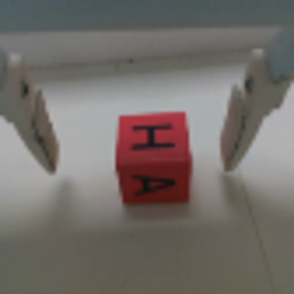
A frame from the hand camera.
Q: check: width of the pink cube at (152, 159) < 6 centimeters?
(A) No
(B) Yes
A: B
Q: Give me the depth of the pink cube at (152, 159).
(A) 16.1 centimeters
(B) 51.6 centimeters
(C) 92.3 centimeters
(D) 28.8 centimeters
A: A
